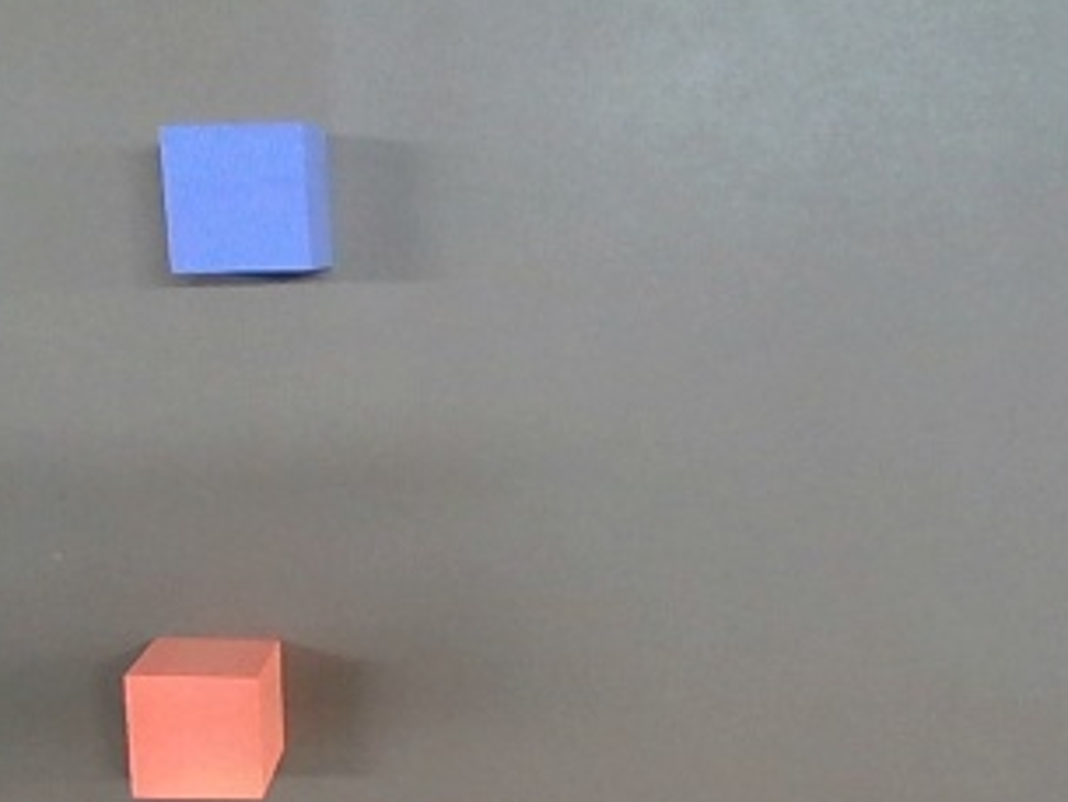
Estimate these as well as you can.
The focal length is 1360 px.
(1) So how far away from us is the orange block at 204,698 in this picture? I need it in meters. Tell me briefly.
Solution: From the lens, the orange block at 204,698 is about 0.623 meters away.
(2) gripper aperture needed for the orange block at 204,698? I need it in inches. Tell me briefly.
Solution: Edge to edge, the orange block at 204,698 spans 2.8 inches.
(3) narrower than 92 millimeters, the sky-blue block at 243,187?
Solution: yes
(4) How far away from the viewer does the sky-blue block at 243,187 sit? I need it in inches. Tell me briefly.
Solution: The depth of the sky-blue block at 243,187 is 22.1 inches.
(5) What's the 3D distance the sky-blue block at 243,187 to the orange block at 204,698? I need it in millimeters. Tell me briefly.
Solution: Going straight from the sky-blue block at 243,187 to the orange block at 204,698 covers 228 millimeters.
